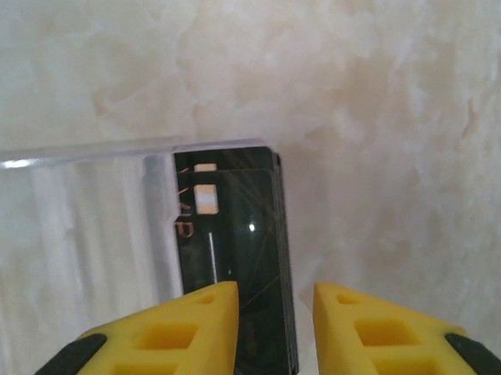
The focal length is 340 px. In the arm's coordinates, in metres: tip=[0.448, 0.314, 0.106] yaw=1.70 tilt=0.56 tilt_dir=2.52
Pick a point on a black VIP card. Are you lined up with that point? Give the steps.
Black VIP card: pixel (235, 241)
Going straight down, the gripper lands at: (241, 264)
Gap right in the picture ≈ -0.002 m
Gap up in the picture ≈ 0.009 m
Picture right, in the arm's axes = (cos(yaw), sin(yaw)) = (cos(1.70), sin(1.70)) = (-0.129, 0.992)
Picture up, in the arm's axes = (-sin(yaw), cos(yaw)) = (-0.992, -0.129)
Move = gap right × picture right + gap up × picture up = -0.002 × (-0.129, 0.992) + 0.009 × (-0.992, -0.129) = (-0.009, -0.003) m
Target = tip + move = (0.448, 0.314) + (-0.009, -0.003) = (0.439, 0.311) m
Distance to move = √((-0.009)² + (-0.003)²) = 0.009 m
Lined up (within 0.02 m)? 0.009 < 0.02, so yes
